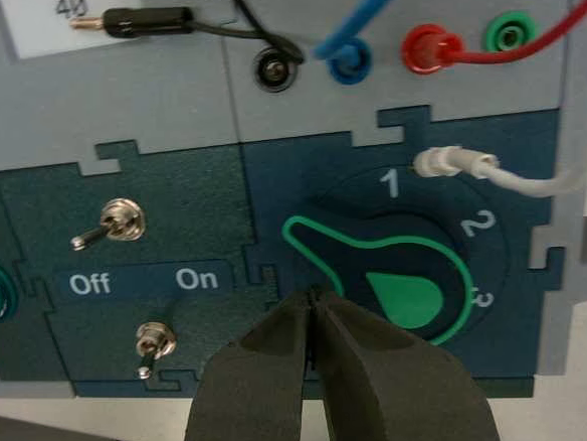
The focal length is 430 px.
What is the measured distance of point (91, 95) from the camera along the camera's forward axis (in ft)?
0.480

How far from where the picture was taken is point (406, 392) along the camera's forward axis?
2.89 inches

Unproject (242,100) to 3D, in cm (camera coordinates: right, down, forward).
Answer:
(-1.7, -4.0, 14.1)

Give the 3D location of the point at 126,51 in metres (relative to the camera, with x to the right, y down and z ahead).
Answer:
(-0.055, -0.056, 0.140)

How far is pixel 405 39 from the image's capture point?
5.00 inches

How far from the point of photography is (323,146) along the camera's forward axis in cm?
14.3

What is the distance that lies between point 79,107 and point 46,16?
3.0cm

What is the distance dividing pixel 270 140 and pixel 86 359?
0.428 ft

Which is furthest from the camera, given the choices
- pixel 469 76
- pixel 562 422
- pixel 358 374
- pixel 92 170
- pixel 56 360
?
pixel 562 422

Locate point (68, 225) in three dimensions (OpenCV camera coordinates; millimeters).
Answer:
(-88, 2, 165)

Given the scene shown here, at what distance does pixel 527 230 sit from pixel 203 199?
11.2 centimetres

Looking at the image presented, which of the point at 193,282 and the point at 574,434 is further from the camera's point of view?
the point at 574,434

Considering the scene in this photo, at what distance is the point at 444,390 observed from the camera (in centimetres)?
7.4

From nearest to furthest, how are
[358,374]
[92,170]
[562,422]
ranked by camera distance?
[358,374] < [92,170] < [562,422]

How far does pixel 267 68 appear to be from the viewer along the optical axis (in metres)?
0.135

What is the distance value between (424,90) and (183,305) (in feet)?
0.391

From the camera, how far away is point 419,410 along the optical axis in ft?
0.233

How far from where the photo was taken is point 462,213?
14.5 centimetres

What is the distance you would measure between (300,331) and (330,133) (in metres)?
0.070

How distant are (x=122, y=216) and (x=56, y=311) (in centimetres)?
6.1

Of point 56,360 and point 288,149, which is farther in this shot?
point 56,360

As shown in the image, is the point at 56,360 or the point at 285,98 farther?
the point at 56,360

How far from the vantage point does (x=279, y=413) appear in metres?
0.070
